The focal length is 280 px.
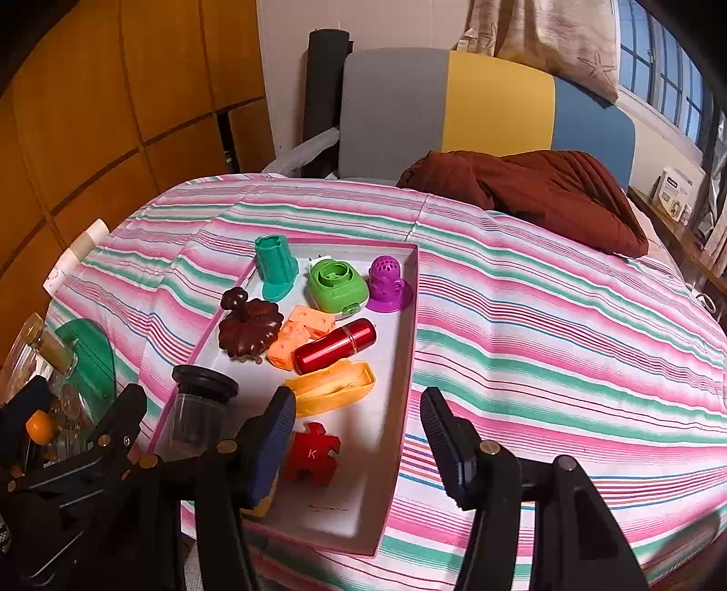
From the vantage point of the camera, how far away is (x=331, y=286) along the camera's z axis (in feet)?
0.835

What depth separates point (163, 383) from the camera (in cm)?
23.4

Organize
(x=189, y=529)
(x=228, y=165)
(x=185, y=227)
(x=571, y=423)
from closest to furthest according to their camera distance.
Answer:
1. (x=189, y=529)
2. (x=571, y=423)
3. (x=185, y=227)
4. (x=228, y=165)

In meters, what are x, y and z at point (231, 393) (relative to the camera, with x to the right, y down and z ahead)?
(-0.099, 0.060, 0.198)

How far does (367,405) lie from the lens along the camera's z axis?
21.4 cm

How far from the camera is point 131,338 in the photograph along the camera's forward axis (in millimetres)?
275

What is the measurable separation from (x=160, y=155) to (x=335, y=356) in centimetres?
97.6

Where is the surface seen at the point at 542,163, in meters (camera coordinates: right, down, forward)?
(0.450, -0.372, 0.488)

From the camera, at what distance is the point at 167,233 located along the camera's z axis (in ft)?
1.465

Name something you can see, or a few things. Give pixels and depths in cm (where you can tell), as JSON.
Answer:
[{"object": "teal holder", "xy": [275, 268], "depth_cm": 29.2}, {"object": "brown pumpkin", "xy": [249, 327], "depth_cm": 22.9}, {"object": "striped bedspread", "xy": [545, 319], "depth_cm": 26.4}, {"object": "shallow pink-rimmed tray", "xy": [411, 319], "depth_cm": 25.3}, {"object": "black-lidded clear jar", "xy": [200, 409]}]

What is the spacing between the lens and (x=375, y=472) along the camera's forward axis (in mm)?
178

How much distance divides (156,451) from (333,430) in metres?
0.153

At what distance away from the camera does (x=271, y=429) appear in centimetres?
8.7

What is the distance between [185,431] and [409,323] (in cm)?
21.2

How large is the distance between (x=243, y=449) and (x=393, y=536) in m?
0.144

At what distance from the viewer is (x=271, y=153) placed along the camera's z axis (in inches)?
49.23

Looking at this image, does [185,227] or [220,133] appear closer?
[185,227]

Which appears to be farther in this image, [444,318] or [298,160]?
[298,160]
